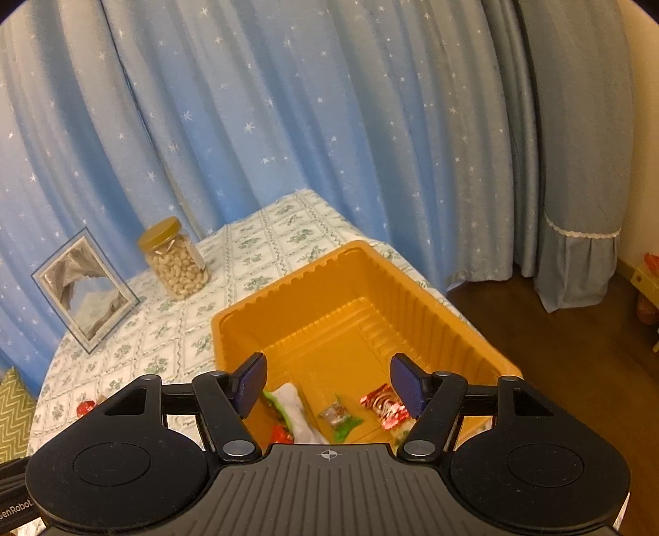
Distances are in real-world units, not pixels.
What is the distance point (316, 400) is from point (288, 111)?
72.9cm

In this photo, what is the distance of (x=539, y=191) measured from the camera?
38.53 inches

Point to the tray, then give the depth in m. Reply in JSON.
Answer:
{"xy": [363, 268], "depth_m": 0.373}

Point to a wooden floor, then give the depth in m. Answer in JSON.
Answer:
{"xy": [577, 371], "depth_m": 0.839}

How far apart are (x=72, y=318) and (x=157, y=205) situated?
0.365 m

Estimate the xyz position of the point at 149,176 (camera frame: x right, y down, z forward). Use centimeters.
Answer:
(-45.4, -27.7, 65.4)

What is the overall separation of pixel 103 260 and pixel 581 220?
4.673 ft

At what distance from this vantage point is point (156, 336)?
476 millimetres

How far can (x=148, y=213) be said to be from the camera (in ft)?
2.293

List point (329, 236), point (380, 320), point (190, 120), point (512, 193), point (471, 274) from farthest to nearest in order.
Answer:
point (471, 274) > point (512, 193) > point (190, 120) > point (329, 236) > point (380, 320)

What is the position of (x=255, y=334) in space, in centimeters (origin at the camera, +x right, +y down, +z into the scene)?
(-8.9, 6.0, 37.0)

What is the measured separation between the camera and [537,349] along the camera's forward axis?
98.1 centimetres

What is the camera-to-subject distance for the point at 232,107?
0.663 m

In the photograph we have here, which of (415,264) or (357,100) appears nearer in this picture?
(357,100)

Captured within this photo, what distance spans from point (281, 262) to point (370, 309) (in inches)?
8.42

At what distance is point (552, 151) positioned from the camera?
77.5 centimetres

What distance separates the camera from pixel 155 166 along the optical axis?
0.657 m

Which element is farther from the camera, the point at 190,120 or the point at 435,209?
the point at 435,209

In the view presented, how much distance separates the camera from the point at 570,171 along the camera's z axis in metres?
0.732
